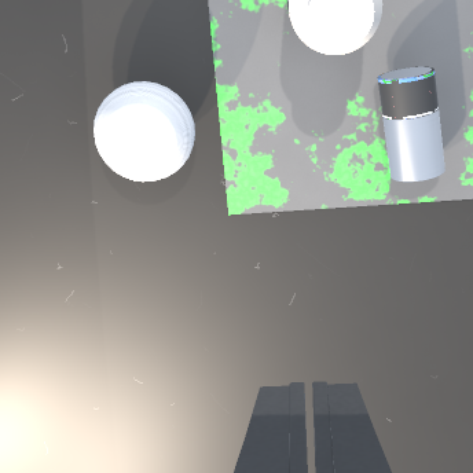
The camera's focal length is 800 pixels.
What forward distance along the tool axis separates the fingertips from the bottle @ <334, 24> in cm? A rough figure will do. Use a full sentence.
The fingertips would come level with the bottle @ <334, 24> after a forward move of 28 cm.

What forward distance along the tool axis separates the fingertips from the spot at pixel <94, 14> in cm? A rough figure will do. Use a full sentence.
The fingertips would come level with the spot at pixel <94, 14> after a forward move of 38 cm.

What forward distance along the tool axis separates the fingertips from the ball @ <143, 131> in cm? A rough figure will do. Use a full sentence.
The fingertips would come level with the ball @ <143, 131> after a forward move of 33 cm.

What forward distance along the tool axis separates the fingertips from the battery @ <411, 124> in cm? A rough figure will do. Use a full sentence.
The fingertips would come level with the battery @ <411, 124> after a forward move of 35 cm.

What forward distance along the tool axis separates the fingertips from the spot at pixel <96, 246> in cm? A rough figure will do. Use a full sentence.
The fingertips would come level with the spot at pixel <96, 246> after a forward move of 39 cm.

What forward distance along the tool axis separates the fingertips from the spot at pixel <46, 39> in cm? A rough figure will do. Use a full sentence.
The fingertips would come level with the spot at pixel <46, 39> after a forward move of 38 cm.

